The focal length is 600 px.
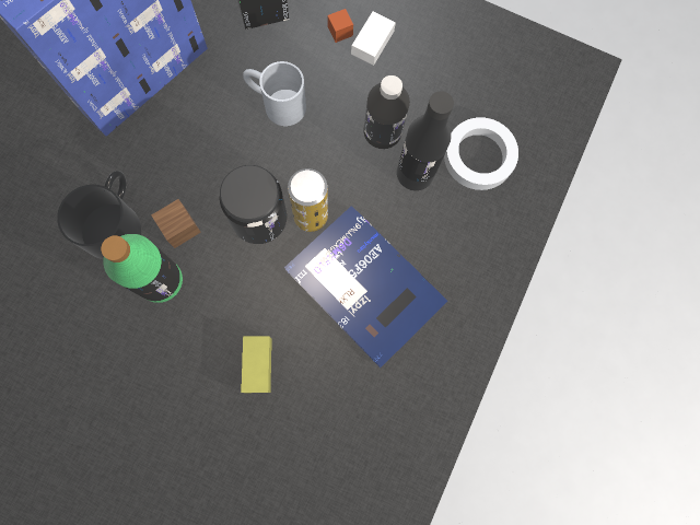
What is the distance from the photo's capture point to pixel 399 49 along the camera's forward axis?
100.2cm

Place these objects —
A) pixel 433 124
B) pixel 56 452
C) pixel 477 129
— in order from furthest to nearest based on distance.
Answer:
pixel 477 129, pixel 56 452, pixel 433 124

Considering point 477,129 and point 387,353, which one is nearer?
point 387,353

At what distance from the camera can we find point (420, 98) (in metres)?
0.98

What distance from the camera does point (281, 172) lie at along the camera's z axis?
946 millimetres

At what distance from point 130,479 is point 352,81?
0.69 metres

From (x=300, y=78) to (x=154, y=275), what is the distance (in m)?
0.37

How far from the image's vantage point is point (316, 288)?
0.89 meters

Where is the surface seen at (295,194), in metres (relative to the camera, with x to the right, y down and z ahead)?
(-0.072, -0.091, 0.798)

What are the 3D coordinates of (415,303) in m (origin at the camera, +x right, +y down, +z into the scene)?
(0.096, 0.061, 0.890)

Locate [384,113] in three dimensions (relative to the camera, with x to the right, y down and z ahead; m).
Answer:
(0.049, -0.213, 0.855)

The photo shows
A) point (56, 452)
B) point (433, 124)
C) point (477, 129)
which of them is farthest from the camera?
point (477, 129)

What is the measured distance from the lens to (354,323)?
88.0cm

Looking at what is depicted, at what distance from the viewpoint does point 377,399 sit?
0.87 m

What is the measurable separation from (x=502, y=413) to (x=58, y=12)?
1.25m

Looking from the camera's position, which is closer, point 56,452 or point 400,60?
point 56,452

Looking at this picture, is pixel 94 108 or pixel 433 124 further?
pixel 94 108

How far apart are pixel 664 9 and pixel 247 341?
1.64 meters

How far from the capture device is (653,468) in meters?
1.46

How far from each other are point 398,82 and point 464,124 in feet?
0.55

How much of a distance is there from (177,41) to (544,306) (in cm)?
108.7

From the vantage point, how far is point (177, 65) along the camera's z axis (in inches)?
37.75

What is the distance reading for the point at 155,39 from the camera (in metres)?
0.87
